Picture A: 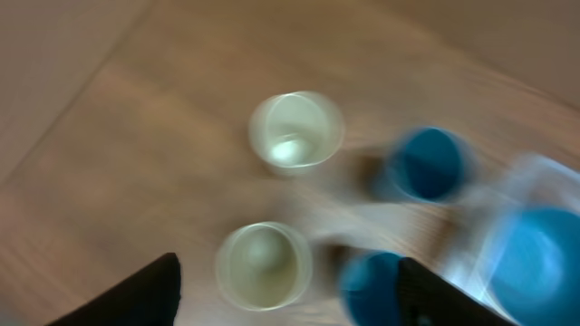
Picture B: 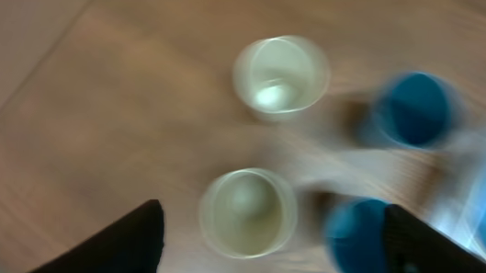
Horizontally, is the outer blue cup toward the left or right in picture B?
Right.
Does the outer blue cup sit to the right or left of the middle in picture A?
Right.
